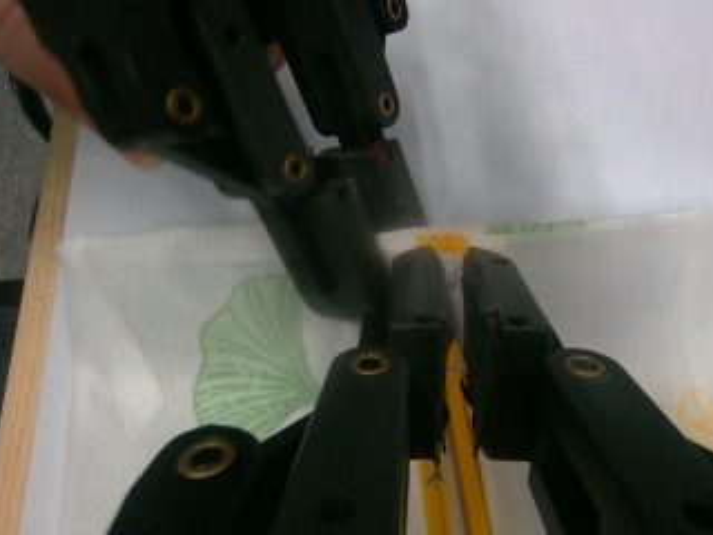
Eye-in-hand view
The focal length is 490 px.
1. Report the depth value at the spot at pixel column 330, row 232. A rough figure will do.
100 mm
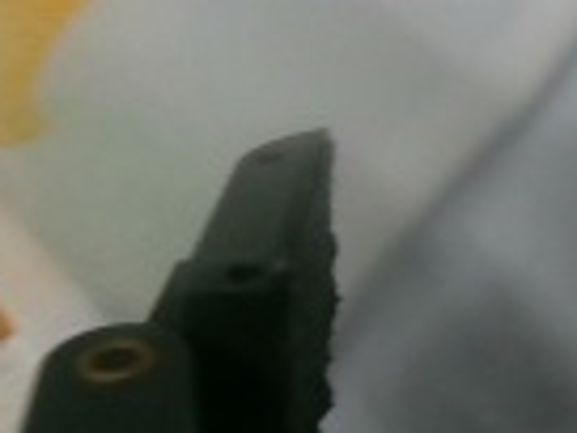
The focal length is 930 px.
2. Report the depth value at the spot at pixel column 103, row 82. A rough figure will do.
150 mm
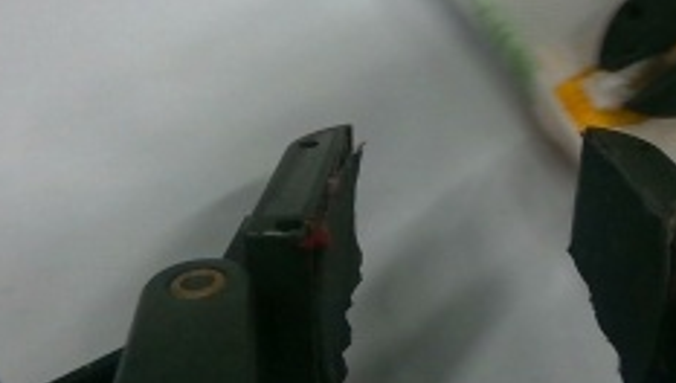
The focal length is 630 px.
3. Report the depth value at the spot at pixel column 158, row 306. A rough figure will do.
70 mm
